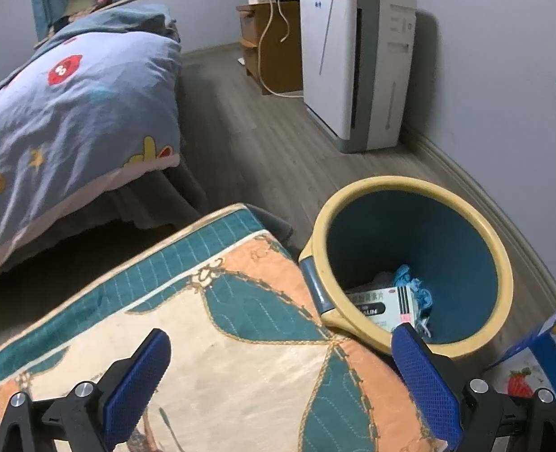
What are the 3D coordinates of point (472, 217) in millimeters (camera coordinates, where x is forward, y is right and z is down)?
(316, 269, -19)

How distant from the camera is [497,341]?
0.417m

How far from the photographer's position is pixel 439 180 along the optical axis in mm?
775

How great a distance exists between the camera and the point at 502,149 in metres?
0.522

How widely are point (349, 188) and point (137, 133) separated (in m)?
0.312

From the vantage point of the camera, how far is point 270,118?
109.6 centimetres

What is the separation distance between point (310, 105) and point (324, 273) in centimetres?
93.1

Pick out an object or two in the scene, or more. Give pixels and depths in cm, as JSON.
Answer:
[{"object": "patterned cushion", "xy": [215, 368], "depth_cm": 24.1}]

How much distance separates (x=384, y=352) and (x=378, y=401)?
0.153 ft

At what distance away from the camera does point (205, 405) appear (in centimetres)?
21.4

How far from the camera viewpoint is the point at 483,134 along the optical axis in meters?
0.569

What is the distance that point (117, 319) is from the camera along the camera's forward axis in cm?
28.0

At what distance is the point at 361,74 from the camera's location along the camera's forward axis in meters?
0.686

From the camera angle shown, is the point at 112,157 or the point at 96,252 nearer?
the point at 112,157

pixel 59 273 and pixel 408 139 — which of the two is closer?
pixel 59 273

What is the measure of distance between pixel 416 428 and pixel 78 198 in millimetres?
574

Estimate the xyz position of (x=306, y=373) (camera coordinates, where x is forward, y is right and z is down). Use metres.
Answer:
(0.231, 0.027, 0.136)

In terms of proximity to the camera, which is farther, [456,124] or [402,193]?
[456,124]
